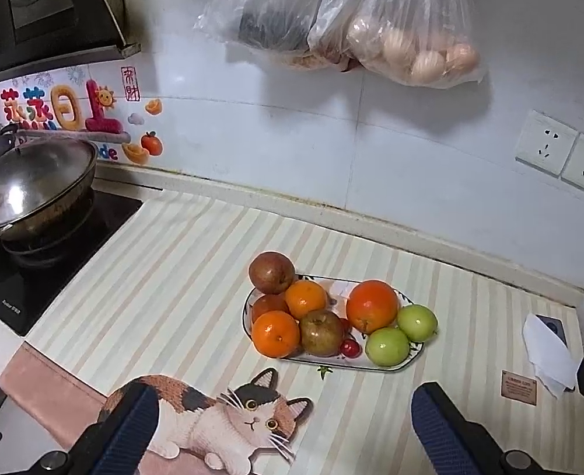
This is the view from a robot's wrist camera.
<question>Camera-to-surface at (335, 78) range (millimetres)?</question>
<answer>525 mm</answer>
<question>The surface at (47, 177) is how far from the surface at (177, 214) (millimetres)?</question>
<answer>286 mm</answer>
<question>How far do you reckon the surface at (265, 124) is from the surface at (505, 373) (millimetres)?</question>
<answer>589 mm</answer>
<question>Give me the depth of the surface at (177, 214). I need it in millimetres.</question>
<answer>729 mm</answer>
